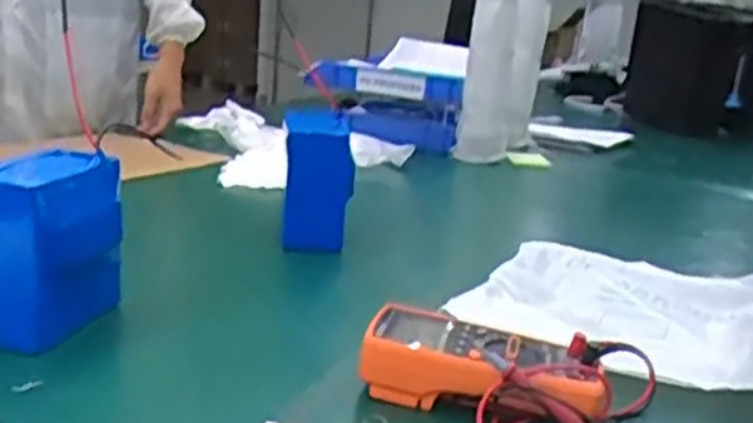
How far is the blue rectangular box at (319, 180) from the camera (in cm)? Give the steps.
Edges: (319, 108), (318, 252)
Physical size: about 16.9 cm
Apparent size = sqrt((319 - 318)^2 + (252 - 108)^2) = 144 px
Focal length: about 890 px
Depth = focal length * physical size / apparent size = 890 * 16.9 / 144 = 104.5 cm
